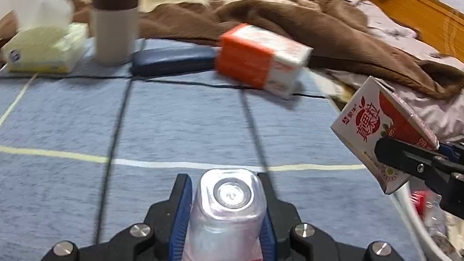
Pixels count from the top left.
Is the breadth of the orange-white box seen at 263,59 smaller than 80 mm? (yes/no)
no
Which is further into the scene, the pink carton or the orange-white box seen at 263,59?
the orange-white box
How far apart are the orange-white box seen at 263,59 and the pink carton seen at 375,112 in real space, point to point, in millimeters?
~234 mm
